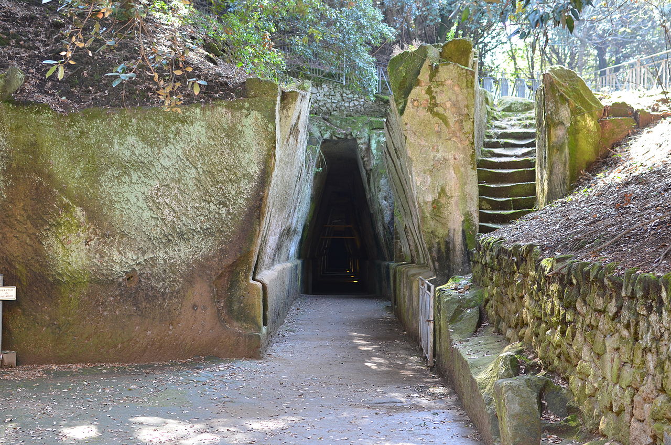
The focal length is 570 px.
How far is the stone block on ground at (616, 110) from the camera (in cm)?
750.4
